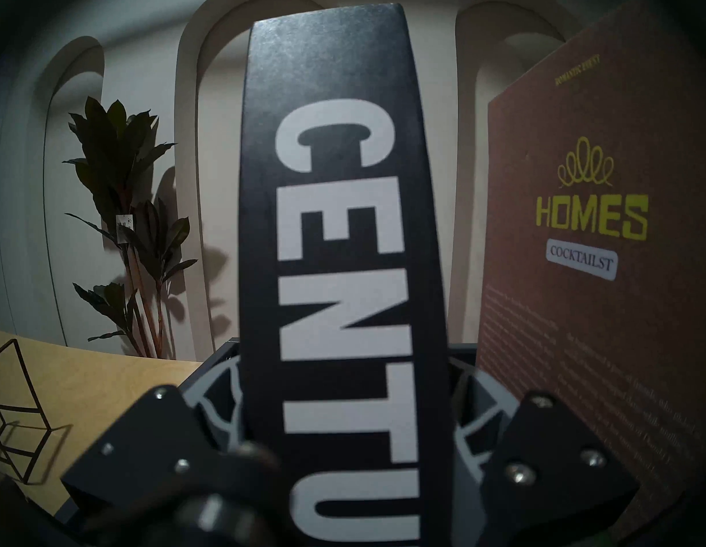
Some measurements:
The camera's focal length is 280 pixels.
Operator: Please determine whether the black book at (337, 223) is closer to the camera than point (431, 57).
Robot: Yep
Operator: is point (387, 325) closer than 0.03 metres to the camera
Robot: Nope
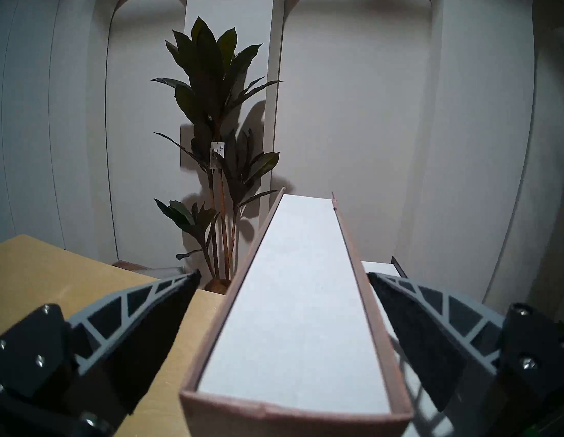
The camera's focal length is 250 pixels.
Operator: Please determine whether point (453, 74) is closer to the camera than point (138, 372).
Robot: Nope
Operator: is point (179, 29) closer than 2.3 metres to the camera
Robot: Yep
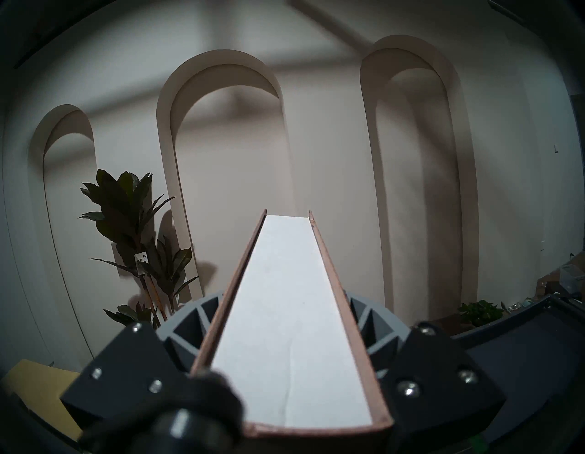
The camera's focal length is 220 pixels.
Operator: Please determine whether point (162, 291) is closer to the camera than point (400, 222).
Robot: Yep
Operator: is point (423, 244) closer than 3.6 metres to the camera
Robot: Yep
